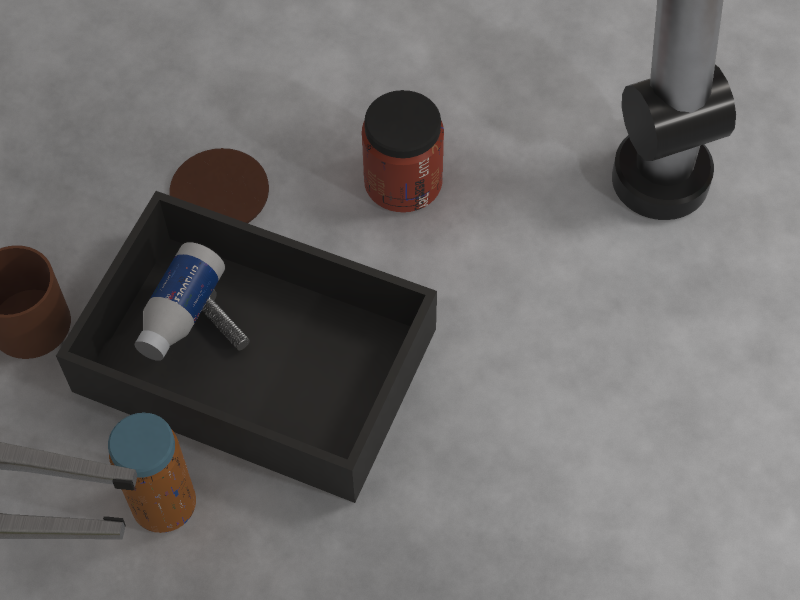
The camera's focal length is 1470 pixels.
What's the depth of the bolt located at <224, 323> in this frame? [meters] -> 1.44
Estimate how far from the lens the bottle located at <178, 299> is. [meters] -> 1.38
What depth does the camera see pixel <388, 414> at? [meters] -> 1.37
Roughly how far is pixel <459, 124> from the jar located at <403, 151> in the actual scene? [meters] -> 0.17
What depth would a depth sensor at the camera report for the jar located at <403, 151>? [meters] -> 1.44
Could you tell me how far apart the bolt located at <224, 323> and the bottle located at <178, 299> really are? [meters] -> 0.07
